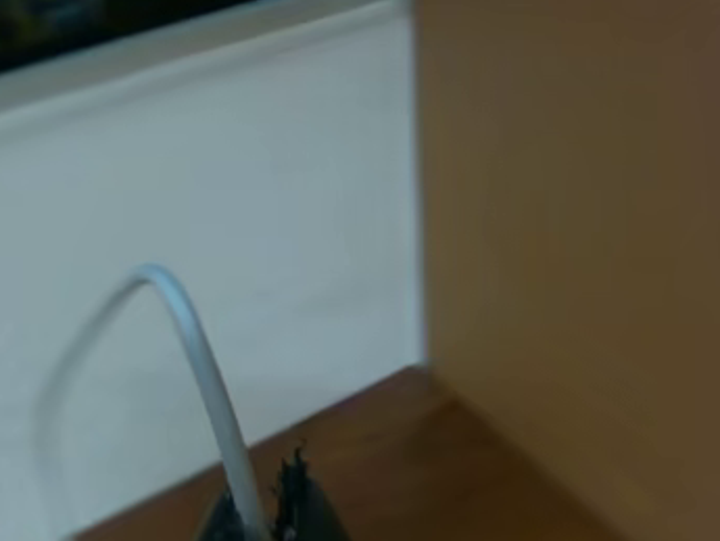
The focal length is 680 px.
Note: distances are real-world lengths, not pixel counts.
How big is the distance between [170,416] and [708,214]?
16.64 inches

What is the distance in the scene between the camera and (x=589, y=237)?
0.477 m

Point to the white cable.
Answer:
(205,374)

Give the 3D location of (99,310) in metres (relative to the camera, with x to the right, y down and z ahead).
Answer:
(-0.199, 0.030, 0.492)

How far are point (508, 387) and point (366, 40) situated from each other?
1.034ft

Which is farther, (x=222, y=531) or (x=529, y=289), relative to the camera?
(x=529, y=289)

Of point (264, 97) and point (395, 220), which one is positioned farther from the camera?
point (395, 220)

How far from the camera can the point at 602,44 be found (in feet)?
1.359

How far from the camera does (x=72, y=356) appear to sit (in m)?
0.493

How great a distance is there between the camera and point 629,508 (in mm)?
543

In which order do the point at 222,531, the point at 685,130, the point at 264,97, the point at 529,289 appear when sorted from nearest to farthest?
the point at 222,531
the point at 685,130
the point at 264,97
the point at 529,289

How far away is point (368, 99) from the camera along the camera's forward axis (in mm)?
561

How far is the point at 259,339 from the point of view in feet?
1.963

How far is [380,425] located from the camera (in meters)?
0.665

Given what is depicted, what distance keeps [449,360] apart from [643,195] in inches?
11.35

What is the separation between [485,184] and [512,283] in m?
0.081

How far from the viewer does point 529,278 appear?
1.775 ft

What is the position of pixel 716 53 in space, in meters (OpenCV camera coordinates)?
(0.172, -0.106, 0.366)
